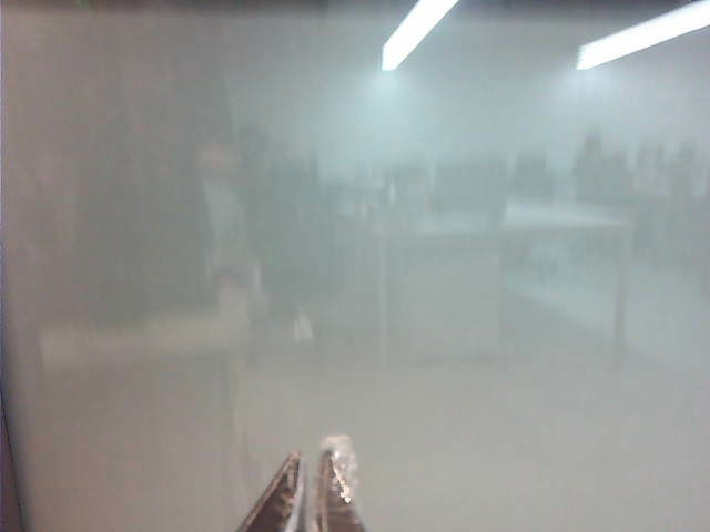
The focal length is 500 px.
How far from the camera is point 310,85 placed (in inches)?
15.34

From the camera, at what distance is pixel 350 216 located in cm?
39.8

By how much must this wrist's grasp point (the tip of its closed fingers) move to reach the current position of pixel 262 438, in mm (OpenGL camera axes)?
(-68, -99, -300)

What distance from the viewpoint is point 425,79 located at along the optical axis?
0.40 metres

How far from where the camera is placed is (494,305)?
41.0 centimetres

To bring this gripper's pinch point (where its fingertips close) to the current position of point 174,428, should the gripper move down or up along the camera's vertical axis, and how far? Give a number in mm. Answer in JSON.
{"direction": "down", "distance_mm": 89}

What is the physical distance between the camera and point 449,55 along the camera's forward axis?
0.40 metres

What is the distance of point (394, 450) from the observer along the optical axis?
0.41 m

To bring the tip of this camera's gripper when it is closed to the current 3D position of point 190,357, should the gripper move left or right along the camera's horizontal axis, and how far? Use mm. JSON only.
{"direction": "left", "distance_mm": 122}

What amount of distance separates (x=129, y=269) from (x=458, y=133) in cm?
27.4

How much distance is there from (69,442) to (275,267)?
8.00 inches

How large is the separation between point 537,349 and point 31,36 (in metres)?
0.45

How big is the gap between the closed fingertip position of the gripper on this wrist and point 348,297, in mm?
301

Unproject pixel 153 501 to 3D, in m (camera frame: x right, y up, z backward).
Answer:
(-0.160, -0.182, -0.390)

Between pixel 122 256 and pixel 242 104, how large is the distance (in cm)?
14.6

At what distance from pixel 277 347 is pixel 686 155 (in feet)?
1.20

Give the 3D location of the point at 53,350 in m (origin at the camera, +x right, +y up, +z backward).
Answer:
(-0.229, -0.064, -0.377)

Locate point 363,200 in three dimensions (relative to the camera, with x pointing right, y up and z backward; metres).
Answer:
(0.002, 0.051, -0.398)

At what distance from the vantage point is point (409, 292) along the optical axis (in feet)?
1.31

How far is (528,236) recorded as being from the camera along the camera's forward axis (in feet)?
1.35

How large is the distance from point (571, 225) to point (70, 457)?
43.1 centimetres

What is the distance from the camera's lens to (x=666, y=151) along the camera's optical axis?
0.41m
